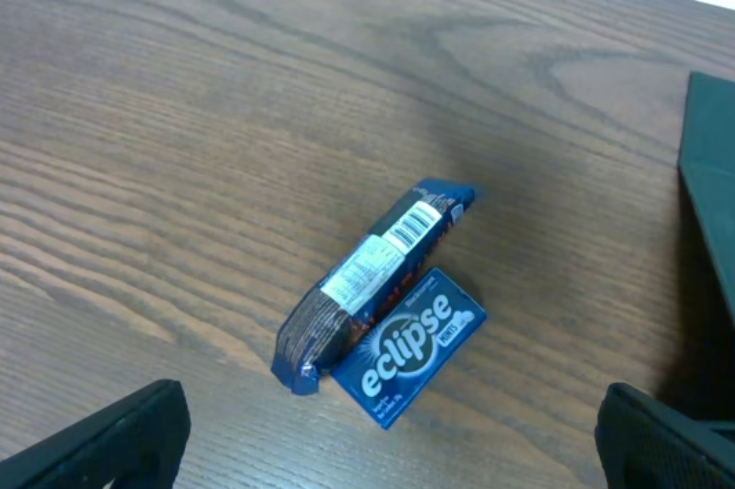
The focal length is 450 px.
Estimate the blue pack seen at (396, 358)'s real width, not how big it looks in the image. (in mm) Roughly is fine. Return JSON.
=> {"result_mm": 35}
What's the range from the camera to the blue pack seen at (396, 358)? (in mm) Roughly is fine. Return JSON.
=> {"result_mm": 217}
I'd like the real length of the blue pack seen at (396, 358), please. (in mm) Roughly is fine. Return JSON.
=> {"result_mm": 73}
